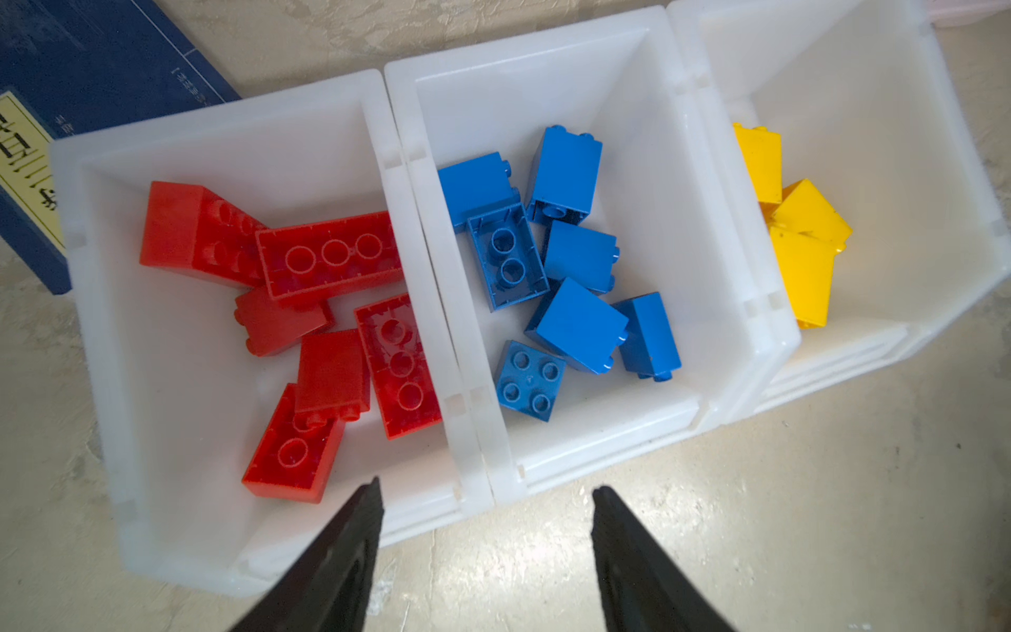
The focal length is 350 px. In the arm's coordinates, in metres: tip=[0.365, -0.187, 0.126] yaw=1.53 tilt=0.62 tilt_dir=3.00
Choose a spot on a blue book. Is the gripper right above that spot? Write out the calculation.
Blue book: pixel (100, 64)
Where the gripper would land: (479, 468)
Gap right in the image ≈ -0.203 m
Gap up in the image ≈ 0.187 m
Image right, in the arm's axes = (cos(yaw), sin(yaw)) = (cos(1.53), sin(1.53)) = (0.041, 0.999)
Image up, in the arm's axes = (-sin(yaw), cos(yaw)) = (-0.999, 0.041)
Move = gap right × image right + gap up × image up = -0.203 × (0.041, 0.999) + 0.187 × (-0.999, 0.041) = (-0.195, -0.195) m
New position = tip + move = (0.365, -0.187) + (-0.195, -0.195) = (0.170, -0.382) m
Length of the move = √((-0.195)² + (-0.195)²) = 0.276 m
Lined up (within 0.02 m)? 0.276 ≥ 0.02, so no
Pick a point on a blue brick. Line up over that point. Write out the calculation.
Blue brick: pixel (651, 358)
Where the gripper would land: (479, 468)
Gap right in the image ≈ 0.089 m
Gap up in the image ≈ 0.038 m
Image right, in the arm's axes = (cos(yaw), sin(yaw)) = (cos(1.53), sin(1.53)) = (0.041, 0.999)
Image up, in the arm's axes = (-sin(yaw), cos(yaw)) = (-0.999, 0.041)
Move = gap right × image right + gap up × image up = 0.089 × (0.041, 0.999) + 0.038 × (-0.999, 0.041) = (-0.034, 0.090) m
New position = tip + move = (0.365, -0.187) + (-0.034, 0.090) = (0.331, -0.097) m
Length of the move = √((-0.034)² + 0.090²) = 0.096 m
Already lined up (within 0.02 m)? 0.096 ≥ 0.02, so no
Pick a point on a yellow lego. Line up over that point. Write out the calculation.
Yellow lego: pixel (805, 214)
Where the gripper would land: (479, 468)
Gap right in the image ≈ 0.180 m
Gap up in the image ≈ 0.109 m
Image right, in the arm's axes = (cos(yaw), sin(yaw)) = (cos(1.53), sin(1.53)) = (0.041, 0.999)
Image up, in the arm's axes = (-sin(yaw), cos(yaw)) = (-0.999, 0.041)
Move = gap right × image right + gap up × image up = 0.180 × (0.041, 0.999) + 0.109 × (-0.999, 0.041) = (-0.102, 0.184) m
New position = tip + move = (0.365, -0.187) + (-0.102, 0.184) = (0.263, -0.003) m
Length of the move = √((-0.102)² + 0.184²) = 0.210 m
Already lined up (within 0.02 m)? 0.210 ≥ 0.02, so no
